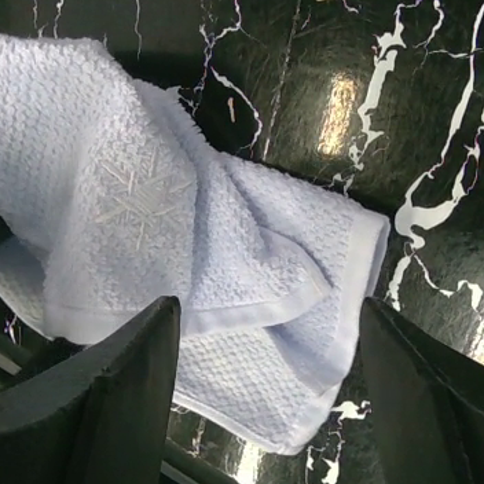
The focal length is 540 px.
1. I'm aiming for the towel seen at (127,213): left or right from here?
left
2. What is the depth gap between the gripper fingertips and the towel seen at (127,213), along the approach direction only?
6.8 centimetres
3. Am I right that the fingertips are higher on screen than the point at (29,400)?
yes
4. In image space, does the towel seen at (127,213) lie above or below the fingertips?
above
